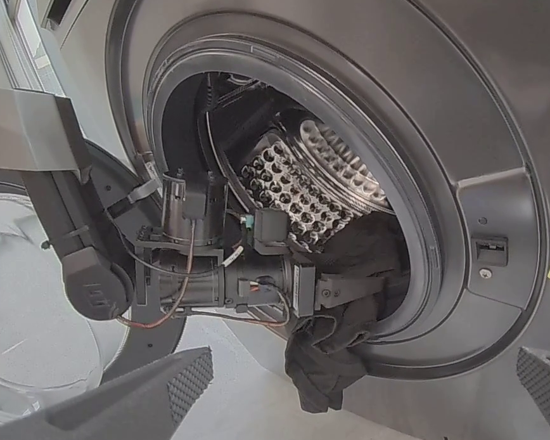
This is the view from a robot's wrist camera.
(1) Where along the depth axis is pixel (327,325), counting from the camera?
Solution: Around 308 millimetres
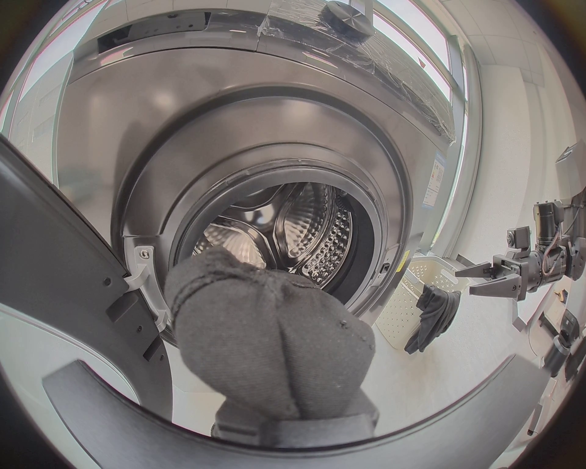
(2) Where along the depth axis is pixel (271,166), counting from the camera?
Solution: Around 139 millimetres
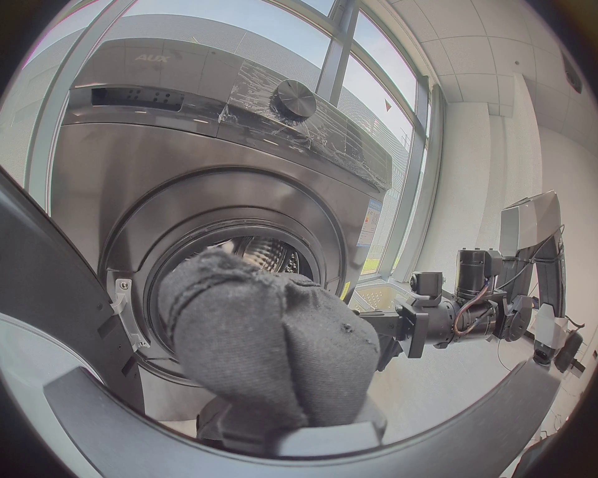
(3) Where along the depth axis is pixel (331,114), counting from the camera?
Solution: Around 218 millimetres
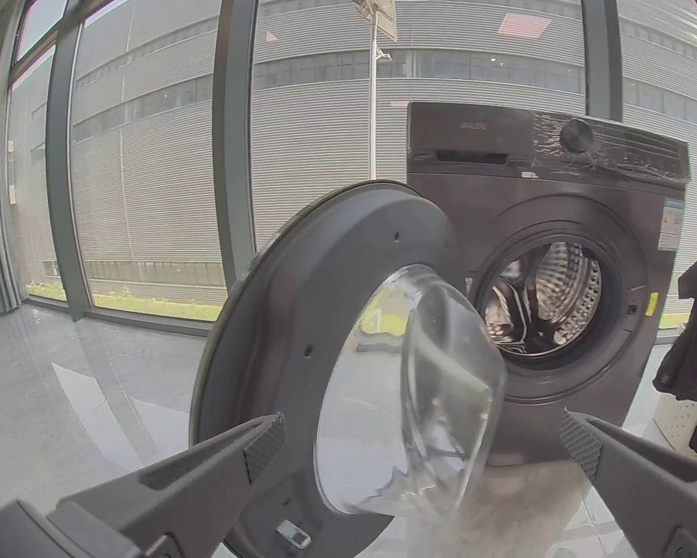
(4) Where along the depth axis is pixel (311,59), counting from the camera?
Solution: Around 1039 millimetres
